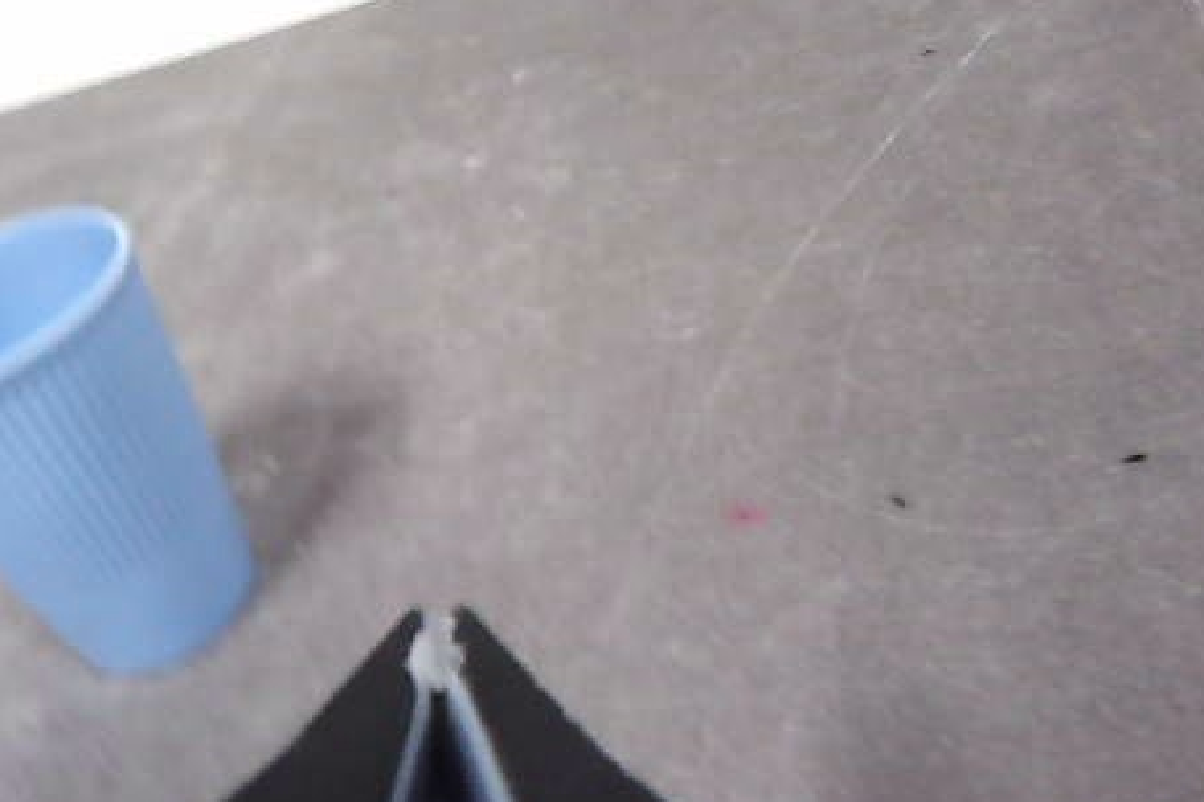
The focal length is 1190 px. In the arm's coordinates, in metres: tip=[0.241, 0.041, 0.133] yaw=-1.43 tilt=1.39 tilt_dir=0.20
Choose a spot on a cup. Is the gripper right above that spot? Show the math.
Cup: pixel (48, 430)
Where the gripper would land: below the picture
Error right in the picture ≈ -0.101 m
Error up in the picture ≈ 0.129 m
Picture right, in the arm's axes = (cos(yaw), sin(yaw)) = (cos(-1.43), sin(-1.43)) = (0.140, -0.990)
Picture up, in the arm's axes = (-sin(yaw), cos(yaw)) = (0.990, 0.140)
Move = error right · picture right + error up · picture up = -0.101 · (0.140, -0.990) + 0.129 · (0.990, 0.140) = (0.114, 0.118) m
New position = tip + move = (0.241, 0.041) + (0.114, 0.118) = (0.355, 0.159) m
Length of the move = √(0.114² + 0.118²) = 0.164 m
Lined up (within 0.02 m)? 0.164 ≥ 0.02, so no
